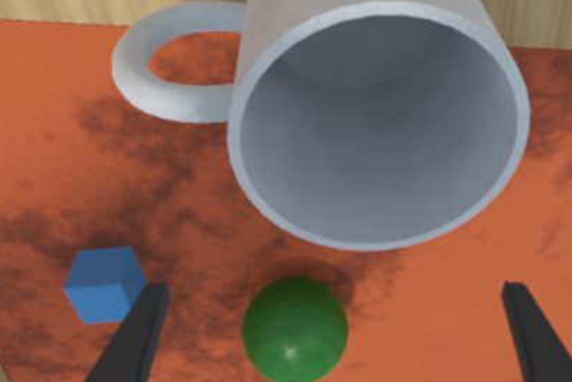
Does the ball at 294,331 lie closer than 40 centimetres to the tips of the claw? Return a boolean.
true
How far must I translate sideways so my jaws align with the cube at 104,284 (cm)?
left 11.3
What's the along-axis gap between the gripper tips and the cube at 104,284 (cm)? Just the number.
11.0
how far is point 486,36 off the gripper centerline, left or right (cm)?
right 3.4
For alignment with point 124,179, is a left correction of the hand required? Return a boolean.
true
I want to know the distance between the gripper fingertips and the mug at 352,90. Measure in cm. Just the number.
14.0
